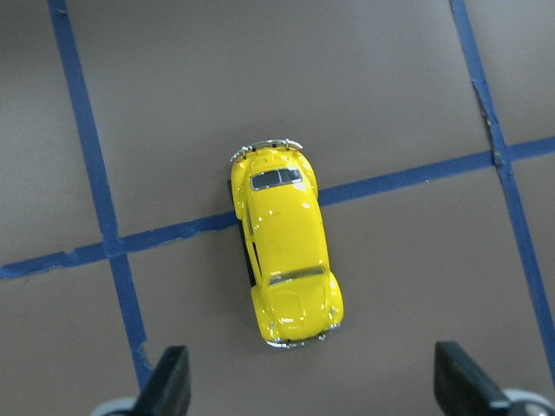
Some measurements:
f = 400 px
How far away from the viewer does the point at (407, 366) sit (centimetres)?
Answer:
around 23.8 centimetres
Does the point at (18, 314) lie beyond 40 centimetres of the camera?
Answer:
no
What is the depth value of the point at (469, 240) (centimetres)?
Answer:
around 24.7 centimetres
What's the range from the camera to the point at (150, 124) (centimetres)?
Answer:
around 23.4 centimetres
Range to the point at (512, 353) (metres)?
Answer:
around 0.244 metres
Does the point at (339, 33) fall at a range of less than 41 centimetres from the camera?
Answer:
yes
